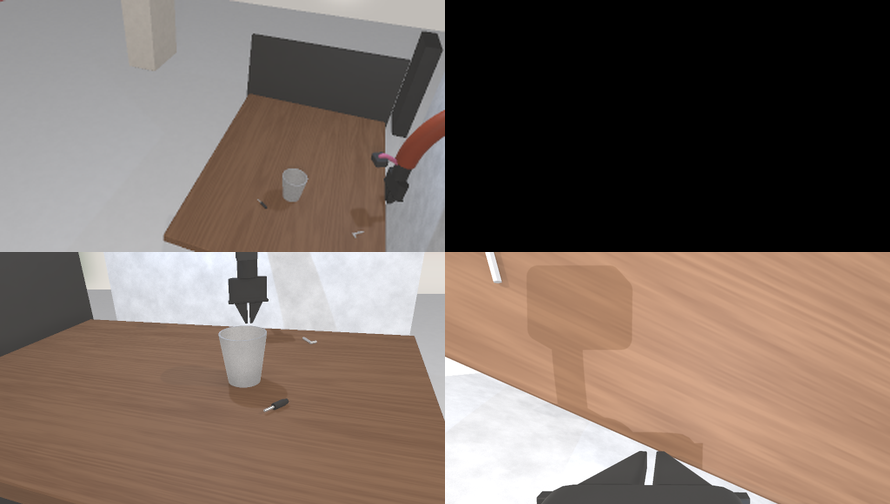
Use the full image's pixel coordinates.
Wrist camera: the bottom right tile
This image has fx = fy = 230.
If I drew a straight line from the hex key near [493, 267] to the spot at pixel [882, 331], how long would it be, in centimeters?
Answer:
26.9 centimeters
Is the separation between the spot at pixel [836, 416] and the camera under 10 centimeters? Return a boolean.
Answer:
false
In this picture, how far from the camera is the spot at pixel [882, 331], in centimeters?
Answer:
16.4 centimeters
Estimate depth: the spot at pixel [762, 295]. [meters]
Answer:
0.162 meters
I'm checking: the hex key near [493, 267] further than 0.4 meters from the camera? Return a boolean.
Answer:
false
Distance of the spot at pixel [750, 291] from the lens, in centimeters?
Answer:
16.2 centimeters
